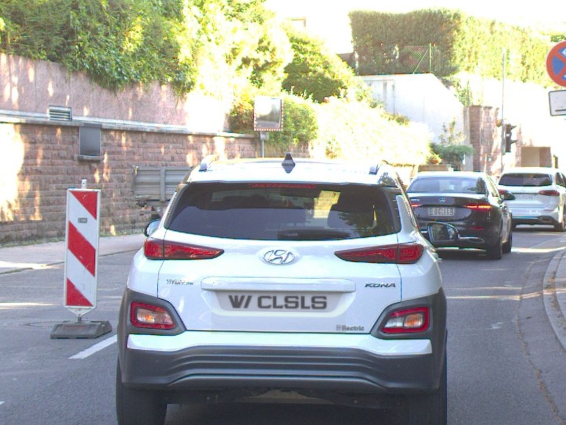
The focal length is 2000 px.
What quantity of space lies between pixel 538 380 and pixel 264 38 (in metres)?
52.2

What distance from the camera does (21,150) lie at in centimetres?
3632

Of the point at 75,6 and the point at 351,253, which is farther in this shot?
the point at 75,6

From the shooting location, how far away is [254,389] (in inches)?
399

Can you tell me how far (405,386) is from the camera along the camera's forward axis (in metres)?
10.1

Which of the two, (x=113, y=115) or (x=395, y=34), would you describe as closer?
(x=113, y=115)

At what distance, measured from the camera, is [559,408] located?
42.7ft

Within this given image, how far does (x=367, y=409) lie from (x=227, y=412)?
91 cm

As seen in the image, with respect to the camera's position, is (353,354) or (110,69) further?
(110,69)

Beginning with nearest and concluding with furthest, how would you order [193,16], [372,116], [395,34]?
[193,16], [372,116], [395,34]

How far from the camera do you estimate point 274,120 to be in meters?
54.0

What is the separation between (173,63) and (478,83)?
30992 millimetres

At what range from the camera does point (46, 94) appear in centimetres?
3975

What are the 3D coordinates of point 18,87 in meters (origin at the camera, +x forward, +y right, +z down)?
(38.12, -5.03, -2.36)

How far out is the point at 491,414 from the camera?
41.8 feet

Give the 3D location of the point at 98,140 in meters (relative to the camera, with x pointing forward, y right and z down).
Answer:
(40.93, -3.78, -1.47)

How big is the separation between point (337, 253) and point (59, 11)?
30.7 metres

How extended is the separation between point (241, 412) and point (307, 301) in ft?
2.79

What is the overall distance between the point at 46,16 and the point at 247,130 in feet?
51.4

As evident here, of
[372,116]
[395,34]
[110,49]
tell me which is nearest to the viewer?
[110,49]

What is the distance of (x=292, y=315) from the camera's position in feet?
33.3

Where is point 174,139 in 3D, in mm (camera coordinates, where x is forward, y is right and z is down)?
(46407, -2518, -1687)

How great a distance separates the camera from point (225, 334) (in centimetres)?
1016
